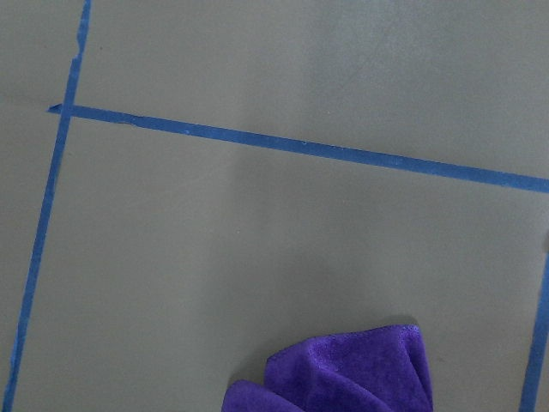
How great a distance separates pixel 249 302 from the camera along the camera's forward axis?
310 mm

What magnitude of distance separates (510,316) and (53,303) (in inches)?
14.09

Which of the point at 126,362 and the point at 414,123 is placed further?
the point at 126,362

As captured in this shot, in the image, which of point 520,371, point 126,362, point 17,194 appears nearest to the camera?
point 520,371

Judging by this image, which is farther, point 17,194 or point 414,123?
point 17,194

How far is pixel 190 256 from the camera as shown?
1.044 feet

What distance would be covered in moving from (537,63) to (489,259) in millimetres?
146

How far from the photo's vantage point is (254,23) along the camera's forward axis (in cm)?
32.0

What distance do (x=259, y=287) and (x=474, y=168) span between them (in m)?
0.183

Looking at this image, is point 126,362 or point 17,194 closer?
point 126,362

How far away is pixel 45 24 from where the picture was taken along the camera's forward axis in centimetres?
34.8

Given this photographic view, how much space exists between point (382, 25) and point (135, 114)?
210mm

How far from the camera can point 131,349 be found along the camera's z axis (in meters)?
0.322

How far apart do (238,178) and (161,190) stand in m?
0.064

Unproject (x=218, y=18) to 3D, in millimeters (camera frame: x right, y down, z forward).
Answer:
(-47, -152, 325)

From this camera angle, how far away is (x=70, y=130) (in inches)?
13.35

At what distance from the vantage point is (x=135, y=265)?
1.065 feet

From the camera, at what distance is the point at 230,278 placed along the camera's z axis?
0.313 meters

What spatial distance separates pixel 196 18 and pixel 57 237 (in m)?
0.217

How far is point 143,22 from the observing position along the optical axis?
1.096 feet

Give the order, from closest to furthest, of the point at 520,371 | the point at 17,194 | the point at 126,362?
the point at 520,371, the point at 126,362, the point at 17,194

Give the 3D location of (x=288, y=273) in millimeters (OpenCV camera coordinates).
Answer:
(10, 53, 306)

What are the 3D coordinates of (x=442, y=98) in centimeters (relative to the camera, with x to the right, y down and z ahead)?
(12.4, -7.9, 29.5)
